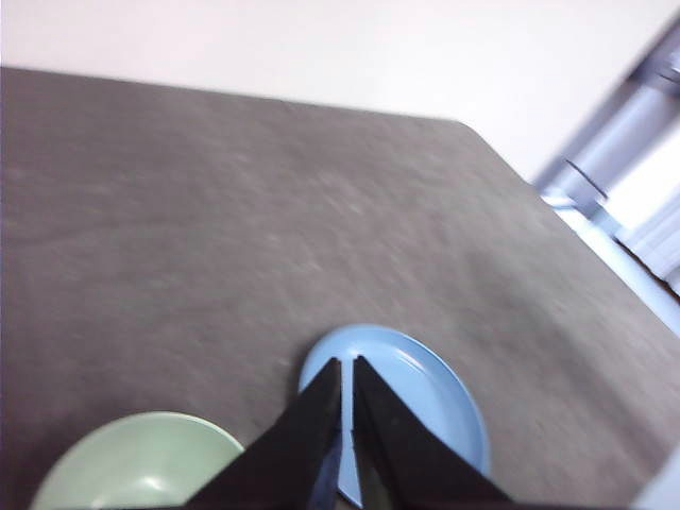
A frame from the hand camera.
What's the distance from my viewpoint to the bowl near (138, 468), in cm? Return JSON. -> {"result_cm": 34.7}
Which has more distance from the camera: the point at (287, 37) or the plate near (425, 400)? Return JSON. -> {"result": "point at (287, 37)"}
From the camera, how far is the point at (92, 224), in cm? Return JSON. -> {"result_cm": 48.8}
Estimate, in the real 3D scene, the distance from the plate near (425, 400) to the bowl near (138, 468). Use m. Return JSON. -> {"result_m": 0.290}
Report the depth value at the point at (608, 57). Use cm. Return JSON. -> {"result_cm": 131.1}
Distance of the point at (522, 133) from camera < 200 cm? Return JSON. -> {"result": true}
